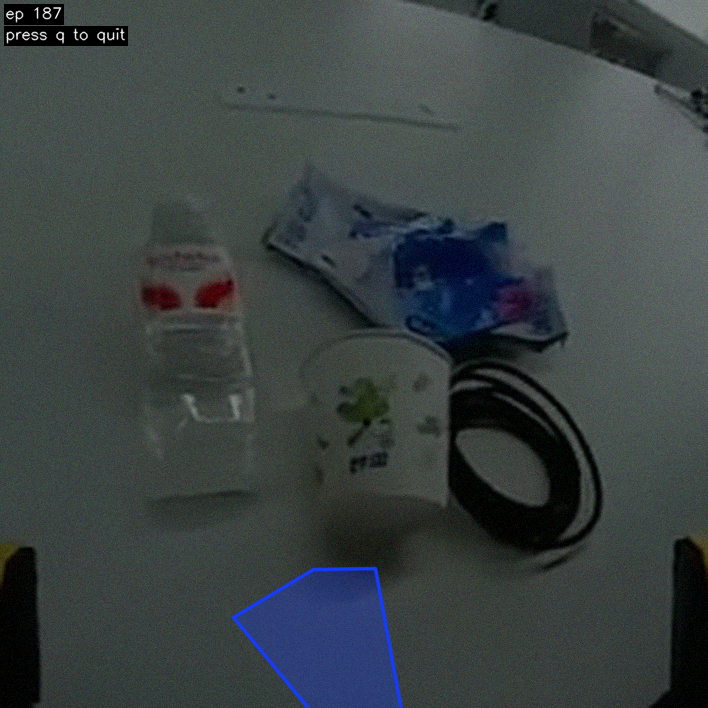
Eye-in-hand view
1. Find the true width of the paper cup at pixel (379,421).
approximately 2.5 inches
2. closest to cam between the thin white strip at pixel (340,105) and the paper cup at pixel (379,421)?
the paper cup
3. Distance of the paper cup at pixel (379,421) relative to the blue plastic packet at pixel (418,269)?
approximately 5.9 inches
